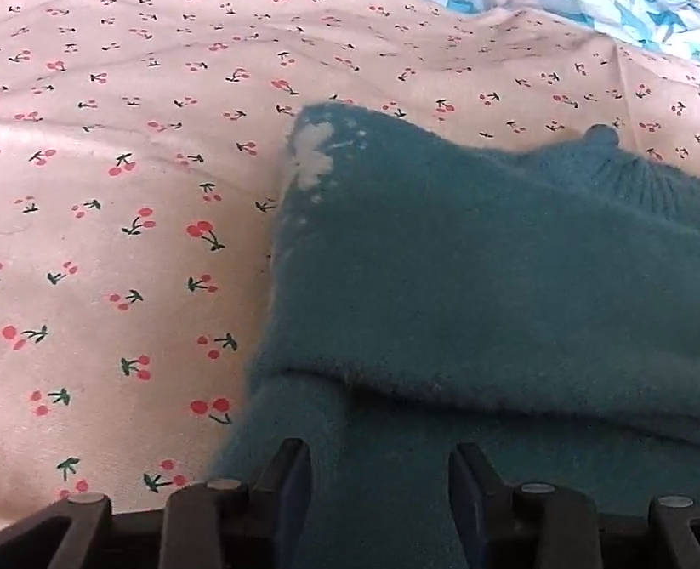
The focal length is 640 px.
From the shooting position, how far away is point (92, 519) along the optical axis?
0.08 metres

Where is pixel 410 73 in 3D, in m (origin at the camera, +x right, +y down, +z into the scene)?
(0.040, -0.145, 0.418)

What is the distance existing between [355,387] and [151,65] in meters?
0.27

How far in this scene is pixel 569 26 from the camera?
0.55 m

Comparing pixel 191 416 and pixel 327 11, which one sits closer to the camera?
pixel 191 416

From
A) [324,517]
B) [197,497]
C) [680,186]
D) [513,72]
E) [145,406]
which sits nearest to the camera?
[197,497]

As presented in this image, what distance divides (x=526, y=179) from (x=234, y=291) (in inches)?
5.59

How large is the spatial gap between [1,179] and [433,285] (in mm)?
213

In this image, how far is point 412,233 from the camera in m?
0.24

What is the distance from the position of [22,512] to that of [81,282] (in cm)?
10.1

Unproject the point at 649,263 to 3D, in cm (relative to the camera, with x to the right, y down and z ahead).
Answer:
(13.2, -1.0, 25.8)

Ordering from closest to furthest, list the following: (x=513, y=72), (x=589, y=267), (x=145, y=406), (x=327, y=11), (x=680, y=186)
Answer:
(x=145, y=406) → (x=589, y=267) → (x=680, y=186) → (x=513, y=72) → (x=327, y=11)

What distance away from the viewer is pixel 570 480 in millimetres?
192

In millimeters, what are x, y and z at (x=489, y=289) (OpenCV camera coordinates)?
(50, 2, 227)

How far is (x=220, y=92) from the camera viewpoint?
355 mm

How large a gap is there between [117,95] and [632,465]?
1.052 feet

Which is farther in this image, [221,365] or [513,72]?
[513,72]

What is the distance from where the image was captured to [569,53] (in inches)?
17.96

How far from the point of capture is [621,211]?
0.926 feet

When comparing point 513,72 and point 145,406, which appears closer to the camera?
point 145,406

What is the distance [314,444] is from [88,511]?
0.09 meters

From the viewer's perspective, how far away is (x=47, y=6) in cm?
42.7

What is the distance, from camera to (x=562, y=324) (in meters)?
0.22
